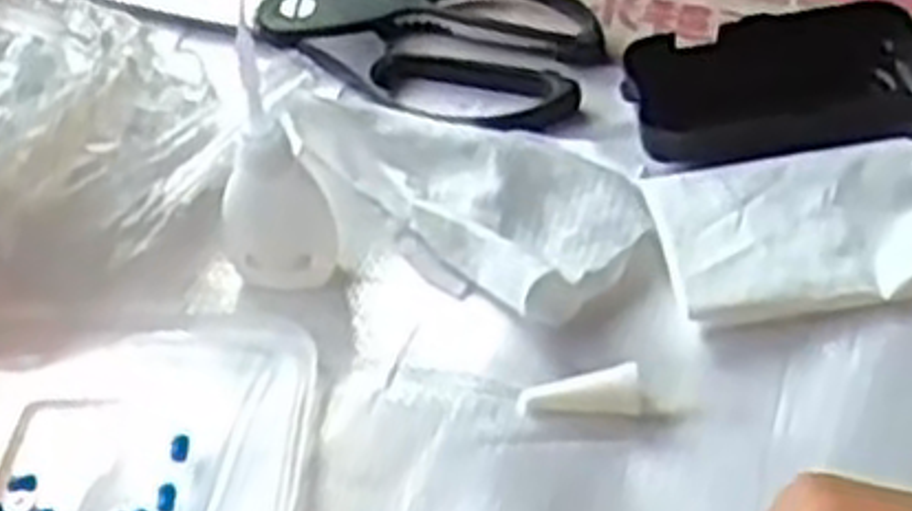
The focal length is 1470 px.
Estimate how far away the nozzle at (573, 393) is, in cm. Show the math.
Edges: (518, 412), (642, 382)
Physical size ≈ 3.7 cm
Size in pixels = √((642 − 518)² + (412 − 382)²) = 128 px
Depth = focal length × physical size / size in pixels = 1470 × 3.7 / 128 = 42.5 cm
